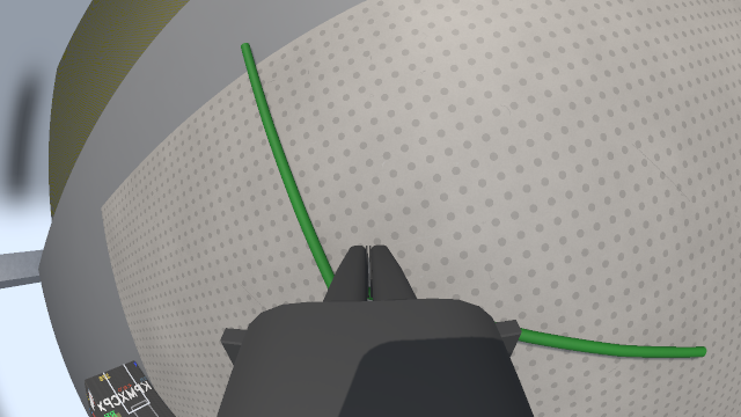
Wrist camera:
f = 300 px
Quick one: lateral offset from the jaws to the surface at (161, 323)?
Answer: Best guess: 6.6 inches left.
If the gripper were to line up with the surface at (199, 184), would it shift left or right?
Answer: Going by the photo, left.
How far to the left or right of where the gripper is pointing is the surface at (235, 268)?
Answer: Roughly 2.9 inches left for the surface at (235, 268).
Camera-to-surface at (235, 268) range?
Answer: I'd estimate 6.1 inches.
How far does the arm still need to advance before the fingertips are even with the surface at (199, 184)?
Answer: It's 2.1 inches.
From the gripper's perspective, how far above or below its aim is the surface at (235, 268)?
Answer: You need 1.1 inches down.
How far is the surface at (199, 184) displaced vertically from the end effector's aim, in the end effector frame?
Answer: Offset is 0.5 inches up.
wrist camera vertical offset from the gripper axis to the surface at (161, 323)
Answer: Moving 3.7 inches down aligns it.
